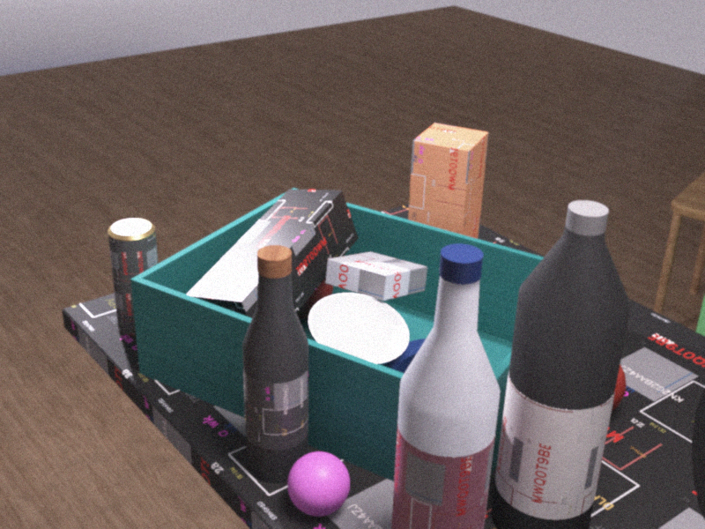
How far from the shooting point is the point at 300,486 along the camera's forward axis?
82.0 centimetres

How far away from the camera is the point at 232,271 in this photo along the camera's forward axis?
3.248 feet

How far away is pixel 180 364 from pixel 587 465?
0.44 meters

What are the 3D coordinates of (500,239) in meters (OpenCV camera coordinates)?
(0.218, -0.037, 1.366)

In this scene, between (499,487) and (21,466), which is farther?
(21,466)

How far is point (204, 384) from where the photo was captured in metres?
0.99

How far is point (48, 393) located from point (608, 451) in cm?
194.7

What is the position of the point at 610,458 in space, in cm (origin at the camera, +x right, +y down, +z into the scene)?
(25.8, 19.4, 92.9)

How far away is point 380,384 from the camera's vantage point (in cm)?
85.1

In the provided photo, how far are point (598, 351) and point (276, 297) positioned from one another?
0.27 metres

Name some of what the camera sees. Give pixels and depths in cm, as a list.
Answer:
- box [376, 275]: 97.7 cm
- ball [318, 484]: 81.6 cm
- can [129, 263]: 105.6 cm
- bottle [561, 380]: 72.9 cm

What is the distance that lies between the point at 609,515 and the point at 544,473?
0.13m

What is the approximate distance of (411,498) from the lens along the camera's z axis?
0.73 metres

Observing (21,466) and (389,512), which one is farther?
(21,466)

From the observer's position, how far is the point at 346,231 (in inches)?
42.61

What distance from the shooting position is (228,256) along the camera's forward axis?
1.02m

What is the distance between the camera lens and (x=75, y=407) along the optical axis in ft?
8.18

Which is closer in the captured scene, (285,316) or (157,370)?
(285,316)
